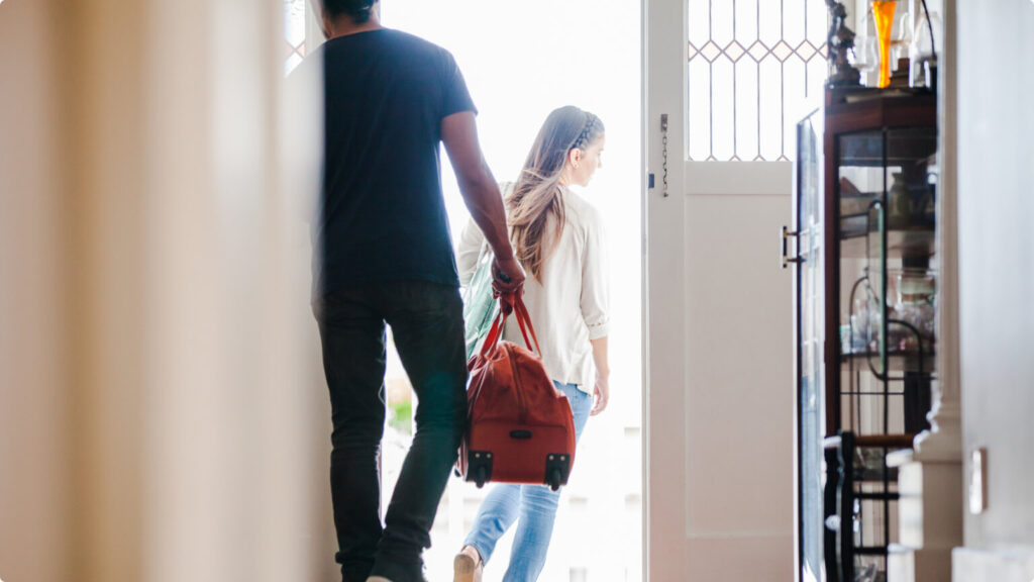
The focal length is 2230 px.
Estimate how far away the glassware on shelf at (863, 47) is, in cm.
597.5
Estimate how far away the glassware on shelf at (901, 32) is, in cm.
603.0
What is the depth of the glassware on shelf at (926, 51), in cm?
584.8
